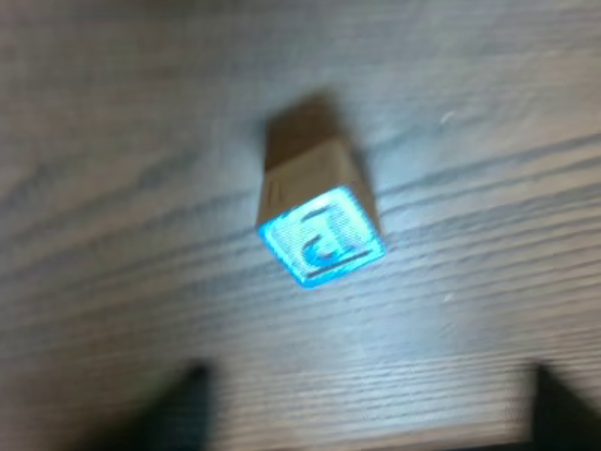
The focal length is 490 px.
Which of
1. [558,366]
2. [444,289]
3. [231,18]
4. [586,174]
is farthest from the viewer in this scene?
[558,366]

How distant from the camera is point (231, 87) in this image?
147mm

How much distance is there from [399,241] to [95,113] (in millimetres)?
110

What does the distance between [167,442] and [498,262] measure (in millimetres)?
146

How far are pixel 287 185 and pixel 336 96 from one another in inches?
1.23

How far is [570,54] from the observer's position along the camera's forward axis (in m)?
0.137

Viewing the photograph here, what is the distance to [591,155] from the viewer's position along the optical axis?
0.513ft

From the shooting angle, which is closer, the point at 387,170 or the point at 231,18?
the point at 231,18

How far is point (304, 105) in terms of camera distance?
0.150 metres

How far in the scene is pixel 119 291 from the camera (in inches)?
7.79

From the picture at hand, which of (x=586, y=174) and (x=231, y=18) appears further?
(x=586, y=174)

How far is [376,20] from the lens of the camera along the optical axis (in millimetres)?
134

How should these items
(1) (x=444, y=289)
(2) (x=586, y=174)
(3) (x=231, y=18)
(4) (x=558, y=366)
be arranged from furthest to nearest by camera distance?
(4) (x=558, y=366) > (1) (x=444, y=289) > (2) (x=586, y=174) > (3) (x=231, y=18)

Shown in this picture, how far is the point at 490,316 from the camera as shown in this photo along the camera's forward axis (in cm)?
20.4

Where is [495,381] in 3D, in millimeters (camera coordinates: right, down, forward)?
(96, 77, 232)

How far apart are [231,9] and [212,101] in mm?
28

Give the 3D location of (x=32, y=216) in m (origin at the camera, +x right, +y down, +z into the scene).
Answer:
(-0.090, -0.003, 0.178)

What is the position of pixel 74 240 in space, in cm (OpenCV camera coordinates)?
(-7.9, 0.5, 18.4)

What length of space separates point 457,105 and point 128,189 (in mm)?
112

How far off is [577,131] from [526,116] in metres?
0.020

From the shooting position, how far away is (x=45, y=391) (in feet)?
0.775

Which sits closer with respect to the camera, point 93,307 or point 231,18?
point 231,18

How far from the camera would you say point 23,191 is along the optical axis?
0.563 feet
